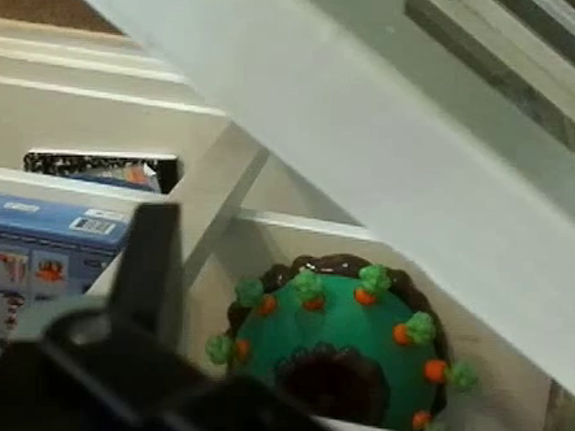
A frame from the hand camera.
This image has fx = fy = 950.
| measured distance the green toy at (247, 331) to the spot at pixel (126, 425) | 697 mm |
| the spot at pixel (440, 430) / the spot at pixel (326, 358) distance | 125 mm |
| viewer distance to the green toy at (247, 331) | 792 mm |
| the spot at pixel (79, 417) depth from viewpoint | 113 mm |
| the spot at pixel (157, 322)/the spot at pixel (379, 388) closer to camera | The spot at pixel (157, 322) |
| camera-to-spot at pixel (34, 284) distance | 775 mm |
